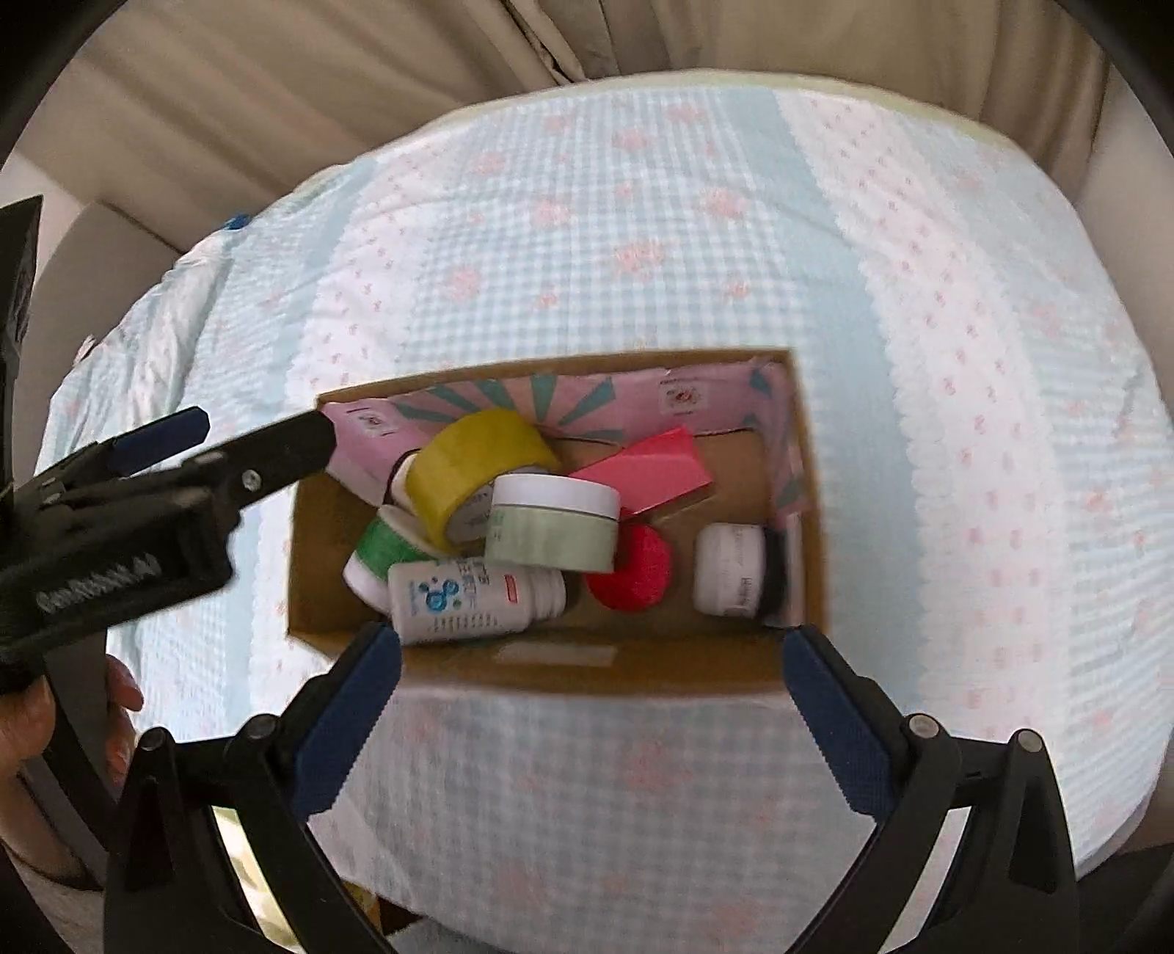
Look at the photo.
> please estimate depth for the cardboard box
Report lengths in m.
0.242 metres
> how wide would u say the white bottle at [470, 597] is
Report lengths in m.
0.047 metres
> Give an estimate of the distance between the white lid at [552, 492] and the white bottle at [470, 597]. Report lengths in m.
0.082 metres
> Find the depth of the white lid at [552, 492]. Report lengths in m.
0.214 metres
